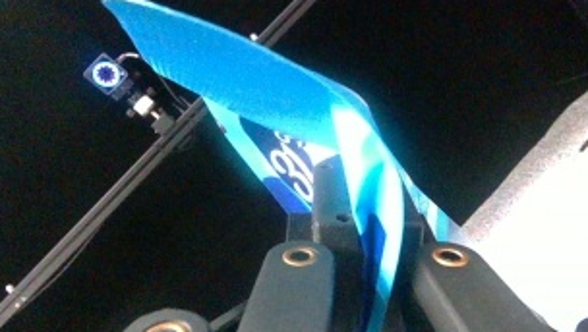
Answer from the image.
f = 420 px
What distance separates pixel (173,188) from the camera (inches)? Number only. 41.5
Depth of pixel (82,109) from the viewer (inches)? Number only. 39.5
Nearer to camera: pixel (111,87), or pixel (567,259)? pixel (567,259)
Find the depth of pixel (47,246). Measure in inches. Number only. 40.6
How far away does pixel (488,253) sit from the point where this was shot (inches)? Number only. 17.5
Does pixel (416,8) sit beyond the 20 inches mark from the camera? Yes
